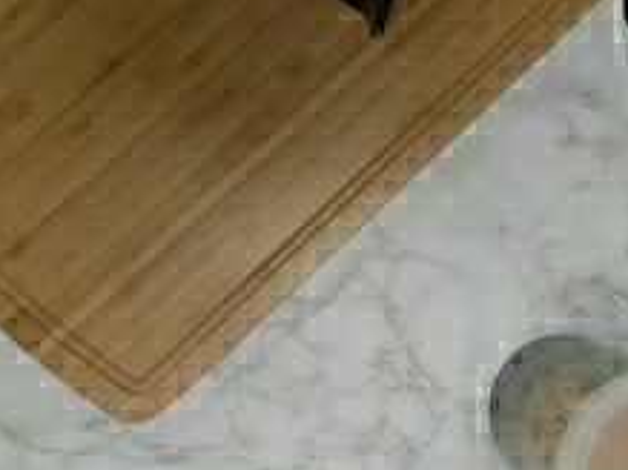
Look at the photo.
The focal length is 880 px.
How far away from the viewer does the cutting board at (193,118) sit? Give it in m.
approx. 0.519 meters

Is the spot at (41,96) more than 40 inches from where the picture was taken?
no

